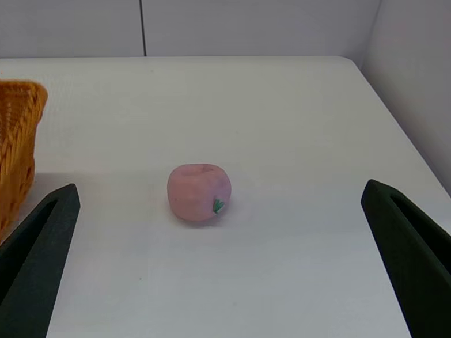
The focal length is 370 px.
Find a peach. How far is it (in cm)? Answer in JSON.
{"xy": [198, 192], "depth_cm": 36.0}
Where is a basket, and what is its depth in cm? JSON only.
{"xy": [11, 156], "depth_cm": 32.9}
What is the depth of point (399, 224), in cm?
9.9
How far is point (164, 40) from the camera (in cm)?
65.9
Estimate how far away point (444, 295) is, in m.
0.081
